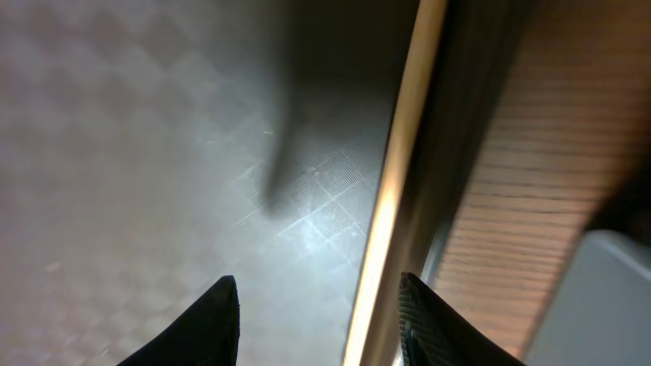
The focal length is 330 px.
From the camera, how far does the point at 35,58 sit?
0.099 m

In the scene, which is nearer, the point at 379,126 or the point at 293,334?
the point at 379,126

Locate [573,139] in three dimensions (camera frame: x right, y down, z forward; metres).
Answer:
(0.072, -0.012, 0.094)

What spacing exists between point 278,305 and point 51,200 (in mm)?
96

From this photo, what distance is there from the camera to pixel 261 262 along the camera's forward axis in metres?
0.126

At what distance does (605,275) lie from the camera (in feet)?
0.321

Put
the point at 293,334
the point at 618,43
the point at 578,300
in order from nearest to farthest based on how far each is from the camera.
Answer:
the point at 618,43 < the point at 578,300 < the point at 293,334

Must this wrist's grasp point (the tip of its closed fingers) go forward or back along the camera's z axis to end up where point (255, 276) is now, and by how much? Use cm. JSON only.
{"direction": "forward", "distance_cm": 3.5}

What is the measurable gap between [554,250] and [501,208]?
0.088 feet

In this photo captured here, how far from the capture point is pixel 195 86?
0.098 metres

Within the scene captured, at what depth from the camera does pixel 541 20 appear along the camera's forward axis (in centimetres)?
8.2

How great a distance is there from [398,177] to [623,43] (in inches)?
2.57

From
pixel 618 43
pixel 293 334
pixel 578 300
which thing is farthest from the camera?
pixel 293 334

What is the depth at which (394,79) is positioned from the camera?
0.301 feet

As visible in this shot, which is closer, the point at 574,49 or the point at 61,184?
the point at 574,49

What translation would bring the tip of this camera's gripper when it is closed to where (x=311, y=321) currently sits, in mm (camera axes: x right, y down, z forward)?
(-4, 24, 43)

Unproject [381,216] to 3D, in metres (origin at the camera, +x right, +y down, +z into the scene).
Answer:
(0.020, 0.012, 0.111)

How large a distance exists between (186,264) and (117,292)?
0.040 m

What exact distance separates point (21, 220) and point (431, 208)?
15.7cm

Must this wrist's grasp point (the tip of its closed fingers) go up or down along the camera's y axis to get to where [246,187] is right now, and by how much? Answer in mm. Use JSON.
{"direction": "up", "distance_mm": 33}

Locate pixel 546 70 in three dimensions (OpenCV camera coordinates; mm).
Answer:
(59, -29, 86)

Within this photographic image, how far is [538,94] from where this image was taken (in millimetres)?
89

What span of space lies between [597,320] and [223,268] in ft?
0.416

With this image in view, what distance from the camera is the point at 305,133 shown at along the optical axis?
0.101 m

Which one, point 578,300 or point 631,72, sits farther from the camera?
point 578,300

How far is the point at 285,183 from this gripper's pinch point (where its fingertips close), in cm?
3.9

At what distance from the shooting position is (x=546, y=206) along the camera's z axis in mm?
104
